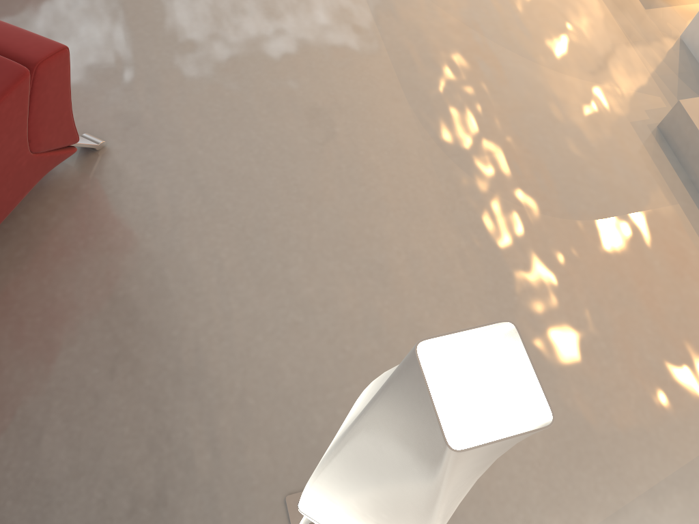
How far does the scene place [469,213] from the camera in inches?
111

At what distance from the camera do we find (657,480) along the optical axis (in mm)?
2344

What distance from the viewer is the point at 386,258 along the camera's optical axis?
8.76 feet

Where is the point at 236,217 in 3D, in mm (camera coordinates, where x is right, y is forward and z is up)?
(-502, 2688, 199)

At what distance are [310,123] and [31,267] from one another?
1408 mm

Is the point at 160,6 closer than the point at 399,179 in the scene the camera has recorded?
No

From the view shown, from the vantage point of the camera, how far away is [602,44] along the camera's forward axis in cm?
348

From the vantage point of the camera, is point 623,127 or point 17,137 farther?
point 623,127

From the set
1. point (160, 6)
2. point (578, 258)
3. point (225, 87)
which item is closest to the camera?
point (578, 258)

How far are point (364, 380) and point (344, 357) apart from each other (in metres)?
0.12

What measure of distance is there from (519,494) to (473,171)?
1.48 meters

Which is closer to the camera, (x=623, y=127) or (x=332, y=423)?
(x=332, y=423)

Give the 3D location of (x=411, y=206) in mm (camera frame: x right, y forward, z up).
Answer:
(290, 2815, 259)

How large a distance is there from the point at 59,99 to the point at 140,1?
1248 millimetres

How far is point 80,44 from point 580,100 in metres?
2.61

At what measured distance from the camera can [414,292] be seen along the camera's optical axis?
261 cm

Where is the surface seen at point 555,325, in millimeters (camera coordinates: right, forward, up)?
(890, 2609, -275)

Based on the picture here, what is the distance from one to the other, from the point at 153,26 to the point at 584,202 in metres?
2.37

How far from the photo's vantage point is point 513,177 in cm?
296

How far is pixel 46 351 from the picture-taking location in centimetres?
232

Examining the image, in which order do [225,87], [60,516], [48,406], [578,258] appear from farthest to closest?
[225,87] → [578,258] → [48,406] → [60,516]

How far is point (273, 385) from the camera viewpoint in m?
2.36

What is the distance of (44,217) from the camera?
259 centimetres
